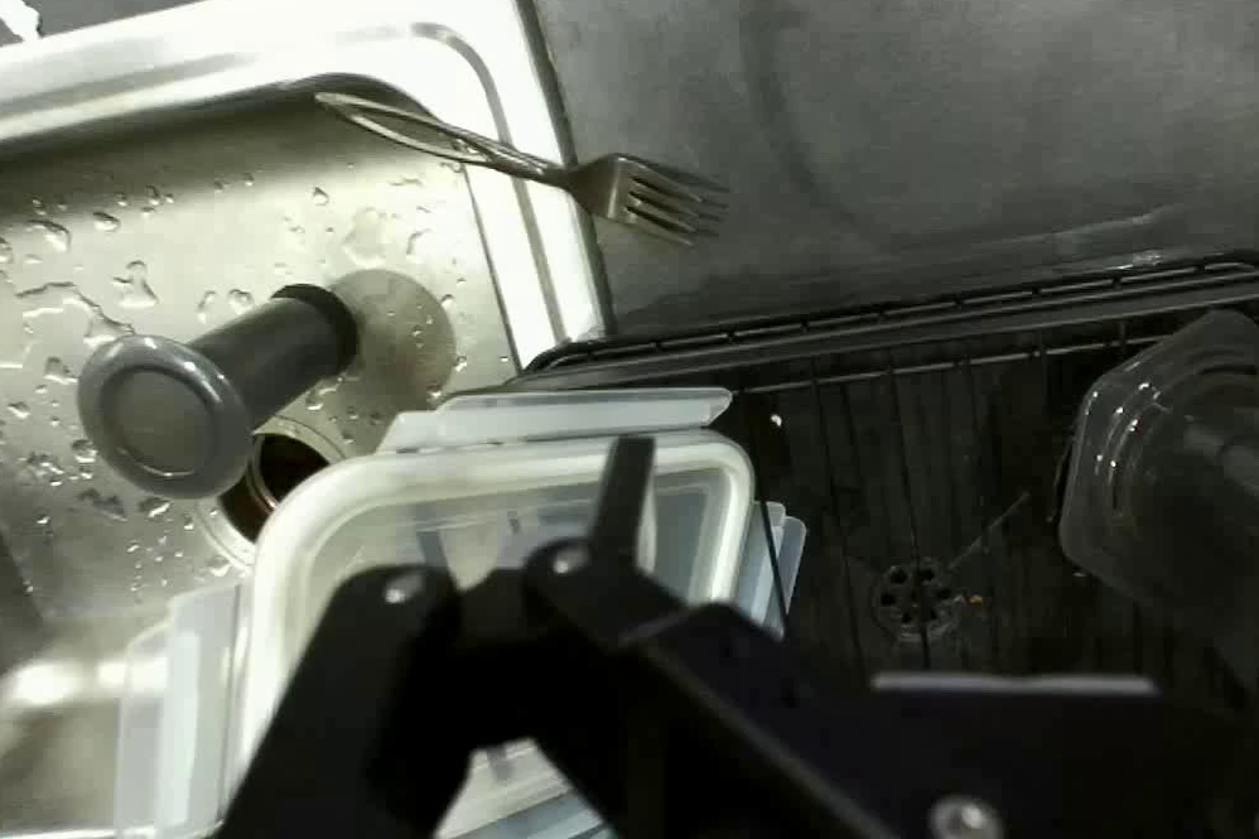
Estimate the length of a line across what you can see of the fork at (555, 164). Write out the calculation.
Physical size ≈ 16.7 cm
Edges: (331, 88), (720, 220)
Size in pixels = √((720 − 331)² + (220 − 88)²) = 411 px
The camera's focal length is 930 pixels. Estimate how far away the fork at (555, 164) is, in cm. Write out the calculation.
Distance from the camera = focal length × physical size / size in pixels = 930 × 16.7 / 411 = 37.8 cm
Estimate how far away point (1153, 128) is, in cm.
34.2
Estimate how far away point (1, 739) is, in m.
0.655
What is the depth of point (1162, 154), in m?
0.346
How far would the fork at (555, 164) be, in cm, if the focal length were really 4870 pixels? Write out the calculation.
Distance from the camera = focal length × physical size / size in pixels = 4870 × 16.7 / 411 = 197.9 cm
